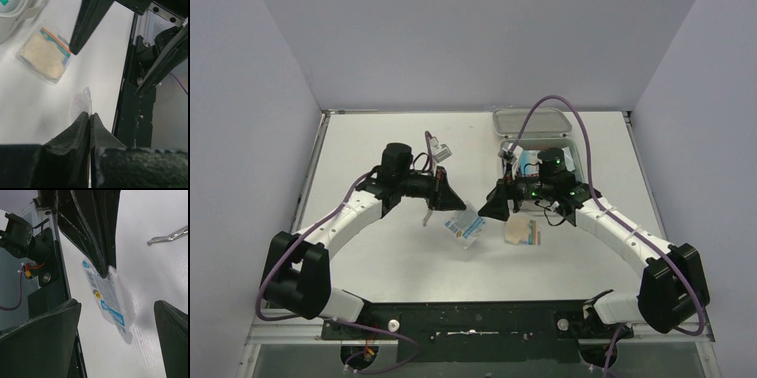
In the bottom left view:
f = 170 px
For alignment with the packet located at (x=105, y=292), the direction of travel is left.
